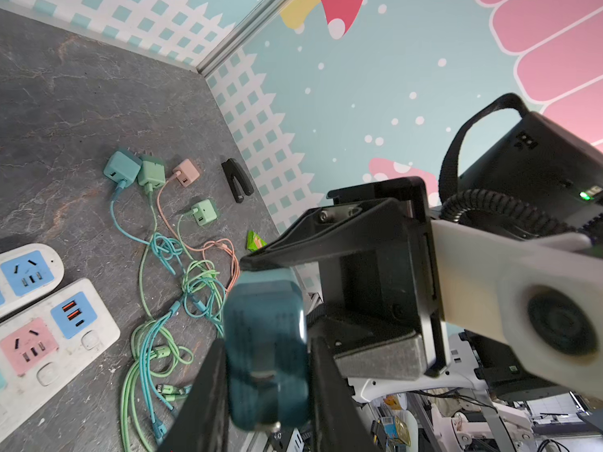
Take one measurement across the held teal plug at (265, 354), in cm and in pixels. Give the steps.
Real size: about 2.5 cm
Opposite edges: (226, 358), (308, 351)
Size in the image = sqrt((308 - 226)^2 + (358 - 351)^2) = 82 px
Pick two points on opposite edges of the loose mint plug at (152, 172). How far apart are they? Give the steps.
Real size: about 5.7 cm
Opposite edges: (149, 190), (155, 157)
Size in the image = sqrt((155 - 149)^2 + (190 - 157)^2) = 34 px
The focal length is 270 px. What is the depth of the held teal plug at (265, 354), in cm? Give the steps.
Distance from the camera = focal length * real size / size in the image = 270 * 2.5 / 82 = 8.2 cm
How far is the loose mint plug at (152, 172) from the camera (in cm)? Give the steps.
Distance from the camera = focal length * real size / size in the image = 270 * 5.7 / 34 = 45.3 cm
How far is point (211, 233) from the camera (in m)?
0.556
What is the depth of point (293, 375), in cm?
8.0
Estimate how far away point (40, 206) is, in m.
0.325
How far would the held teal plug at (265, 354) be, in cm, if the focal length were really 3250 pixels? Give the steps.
Distance from the camera = focal length * real size / size in the image = 3250 * 2.5 / 82 = 99.1 cm
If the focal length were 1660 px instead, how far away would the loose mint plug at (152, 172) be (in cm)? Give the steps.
Distance from the camera = focal length * real size / size in the image = 1660 * 5.7 / 34 = 278.3 cm
